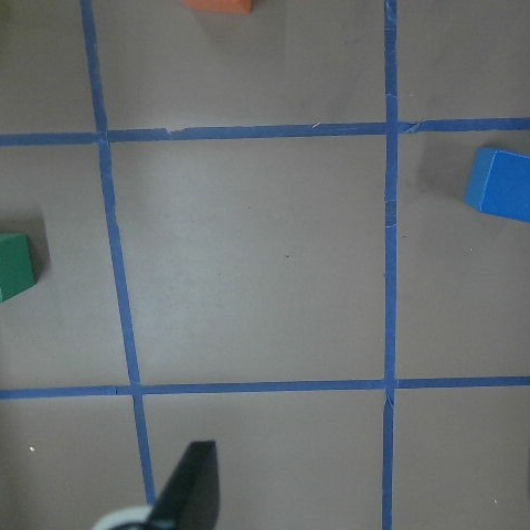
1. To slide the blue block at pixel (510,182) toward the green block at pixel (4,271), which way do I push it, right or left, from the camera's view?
Left.
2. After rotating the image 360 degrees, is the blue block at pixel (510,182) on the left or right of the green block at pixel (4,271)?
Right.
